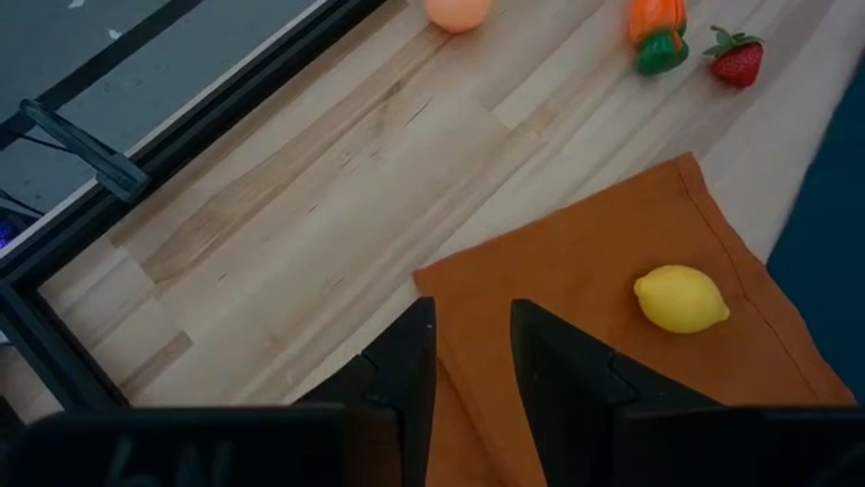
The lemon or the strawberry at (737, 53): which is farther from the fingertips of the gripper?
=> The strawberry
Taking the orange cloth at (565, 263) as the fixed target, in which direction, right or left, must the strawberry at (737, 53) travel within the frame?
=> Left
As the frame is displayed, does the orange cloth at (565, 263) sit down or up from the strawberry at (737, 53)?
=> Down
